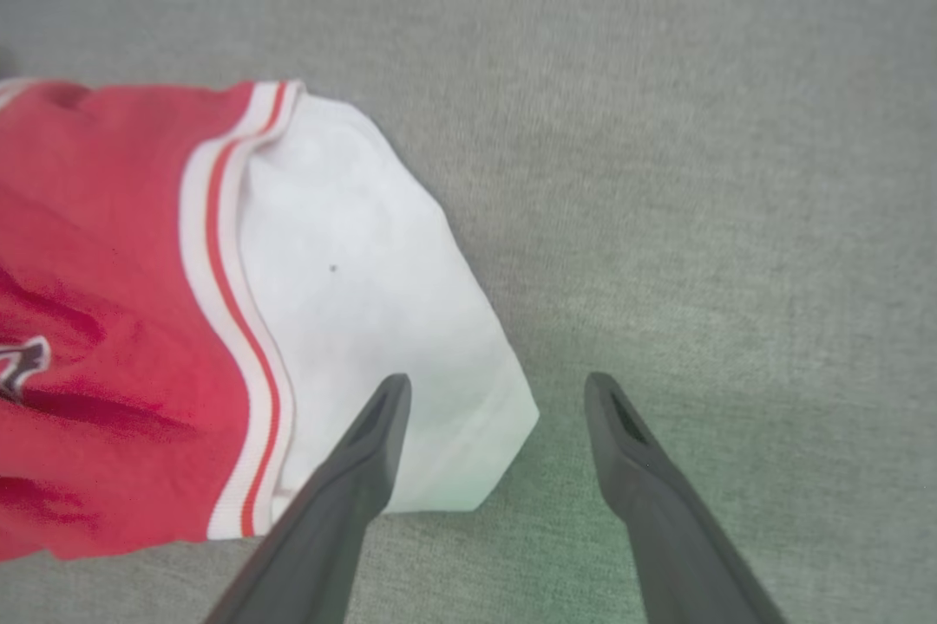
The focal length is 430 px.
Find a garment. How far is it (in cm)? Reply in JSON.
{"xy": [199, 267], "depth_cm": 12.2}
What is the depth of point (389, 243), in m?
0.130
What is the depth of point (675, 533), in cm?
6.6
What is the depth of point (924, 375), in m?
0.127
